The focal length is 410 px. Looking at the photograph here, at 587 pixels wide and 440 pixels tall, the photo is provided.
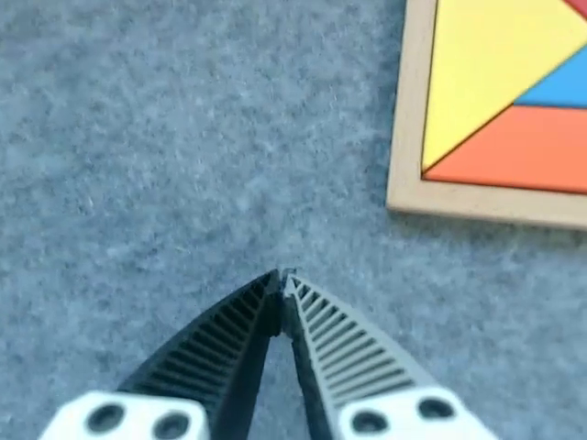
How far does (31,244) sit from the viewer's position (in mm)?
156

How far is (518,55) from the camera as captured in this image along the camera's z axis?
4.91 inches

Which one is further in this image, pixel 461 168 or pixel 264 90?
pixel 264 90

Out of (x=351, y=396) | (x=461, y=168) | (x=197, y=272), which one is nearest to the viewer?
(x=351, y=396)

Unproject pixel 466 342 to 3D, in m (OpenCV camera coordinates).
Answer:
(0.053, 0.037, 0.127)

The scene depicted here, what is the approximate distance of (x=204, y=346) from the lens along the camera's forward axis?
9.5cm

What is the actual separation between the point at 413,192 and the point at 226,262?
0.066 metres

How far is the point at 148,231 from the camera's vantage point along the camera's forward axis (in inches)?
5.87

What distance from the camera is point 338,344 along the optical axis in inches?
3.69

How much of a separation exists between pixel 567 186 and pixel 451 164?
3.3 centimetres

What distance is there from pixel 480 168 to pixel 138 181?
4.55 inches

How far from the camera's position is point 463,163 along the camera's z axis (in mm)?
124

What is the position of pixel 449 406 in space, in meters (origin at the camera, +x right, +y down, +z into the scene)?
(0.028, 0.033, 0.075)

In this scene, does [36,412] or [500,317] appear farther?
[36,412]

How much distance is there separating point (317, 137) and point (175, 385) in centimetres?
9.1

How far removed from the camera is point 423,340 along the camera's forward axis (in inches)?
5.08

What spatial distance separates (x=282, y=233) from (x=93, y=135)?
3.25 inches

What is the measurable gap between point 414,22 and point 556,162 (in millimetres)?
61

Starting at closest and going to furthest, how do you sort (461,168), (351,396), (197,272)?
(351,396), (461,168), (197,272)

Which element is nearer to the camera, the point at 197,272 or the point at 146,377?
the point at 146,377

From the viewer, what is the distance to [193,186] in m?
0.148

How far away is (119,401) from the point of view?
0.248 ft

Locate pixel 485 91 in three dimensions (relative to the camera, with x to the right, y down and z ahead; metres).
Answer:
(0.057, -0.039, 0.125)
